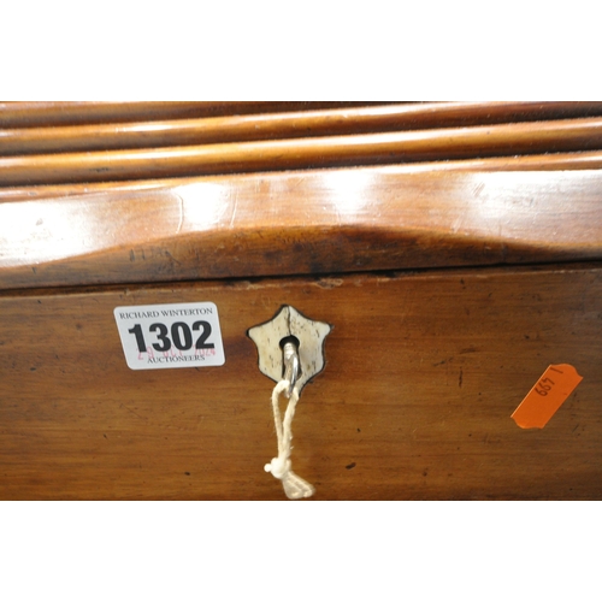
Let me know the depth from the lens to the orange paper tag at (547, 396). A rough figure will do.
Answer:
Looks like 27 cm.
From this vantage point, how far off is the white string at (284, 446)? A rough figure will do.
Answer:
Somewhere near 26 cm.
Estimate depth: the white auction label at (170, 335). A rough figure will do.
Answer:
26 cm, roughly.
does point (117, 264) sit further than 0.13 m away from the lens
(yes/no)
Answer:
Yes
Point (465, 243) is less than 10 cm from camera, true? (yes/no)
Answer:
No
